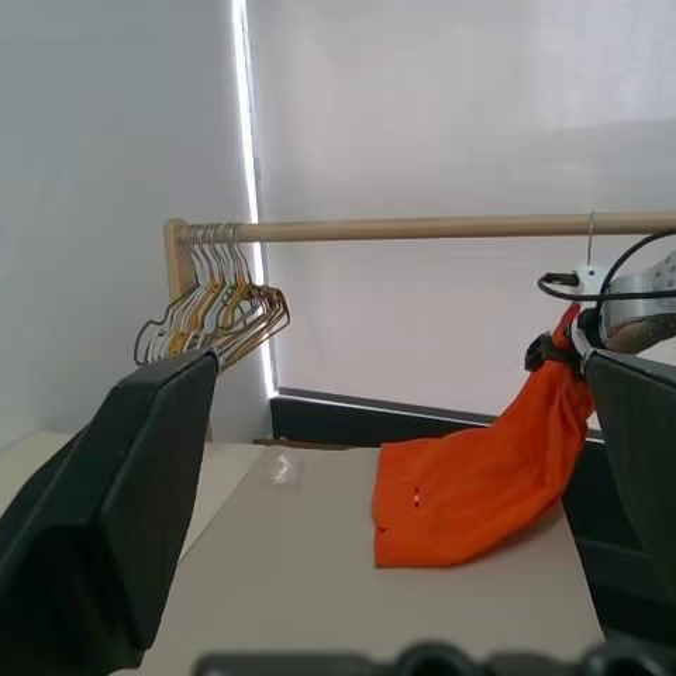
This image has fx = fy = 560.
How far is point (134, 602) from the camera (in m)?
0.069
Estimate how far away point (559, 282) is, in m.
0.587
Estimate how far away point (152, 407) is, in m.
0.075
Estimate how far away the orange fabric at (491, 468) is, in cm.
58.6
